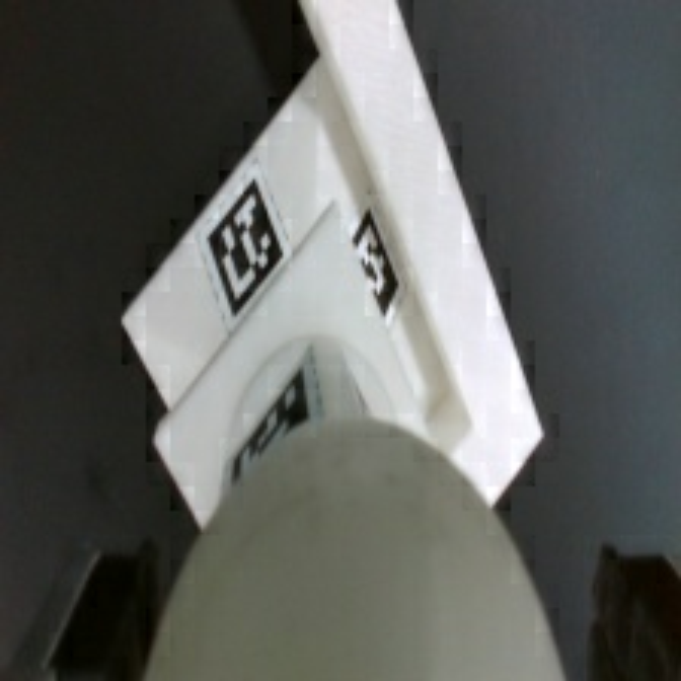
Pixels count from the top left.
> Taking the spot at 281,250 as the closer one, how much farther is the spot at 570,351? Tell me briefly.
Roughly 0.050 metres farther from the camera.
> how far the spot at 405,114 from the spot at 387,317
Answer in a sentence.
It's about 0.043 metres.
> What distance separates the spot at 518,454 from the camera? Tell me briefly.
Close to 0.173 metres.
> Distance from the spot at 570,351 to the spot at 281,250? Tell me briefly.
roughly 0.128 metres
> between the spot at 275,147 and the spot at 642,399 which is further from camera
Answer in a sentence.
The spot at 642,399 is more distant.
